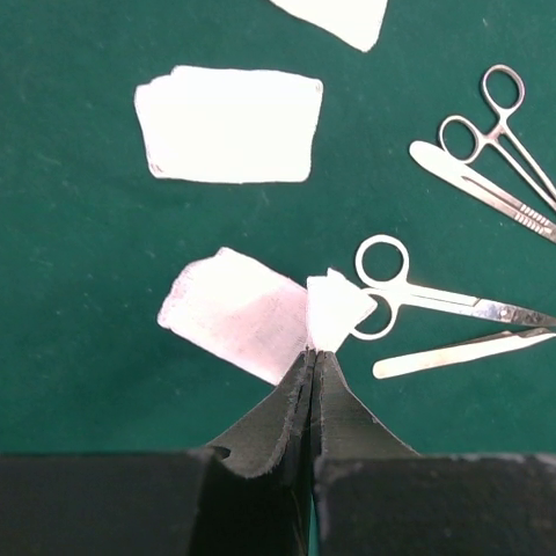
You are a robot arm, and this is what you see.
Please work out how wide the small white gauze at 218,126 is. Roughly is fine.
Approx. 2 in.
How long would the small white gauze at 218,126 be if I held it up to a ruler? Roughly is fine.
Approx. 3 in.
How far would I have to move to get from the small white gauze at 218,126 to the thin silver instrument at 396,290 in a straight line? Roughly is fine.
Approx. 5 in.
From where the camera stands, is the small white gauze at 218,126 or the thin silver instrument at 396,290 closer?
The small white gauze.
